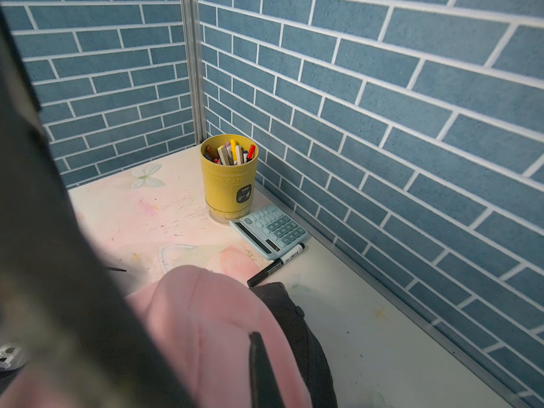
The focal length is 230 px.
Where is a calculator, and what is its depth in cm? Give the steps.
Pixel: (269, 228)
Opposite edges: (252, 212), (290, 249)
Span in pixels = √((290 − 252)² + (249 − 212)²) = 53 px
True span ≈ 11.6 cm
Depth = focal length × true span ÷ span in pixels = 230 × 11.6 ÷ 53 = 50.3 cm
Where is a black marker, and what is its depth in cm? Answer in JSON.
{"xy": [298, 248], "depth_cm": 47.9}
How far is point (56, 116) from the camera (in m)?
0.548
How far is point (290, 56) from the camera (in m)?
0.428
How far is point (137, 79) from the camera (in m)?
0.611
